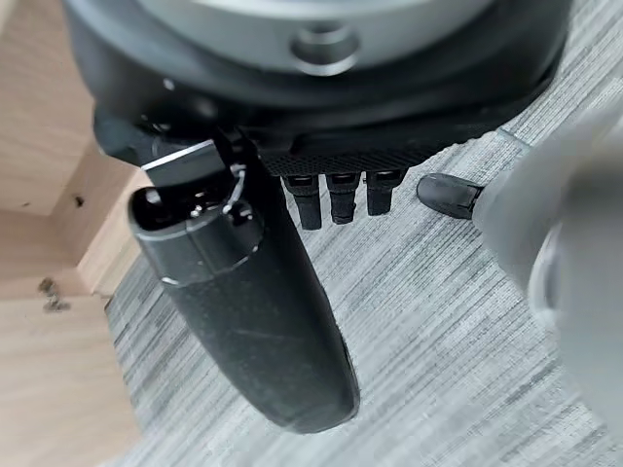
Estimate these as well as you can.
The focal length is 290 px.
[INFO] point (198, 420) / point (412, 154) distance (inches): 35.6
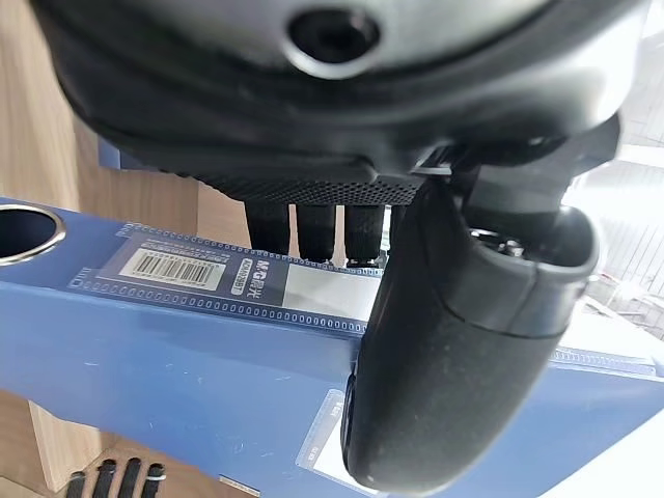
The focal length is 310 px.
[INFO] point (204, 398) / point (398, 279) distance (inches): 4.3
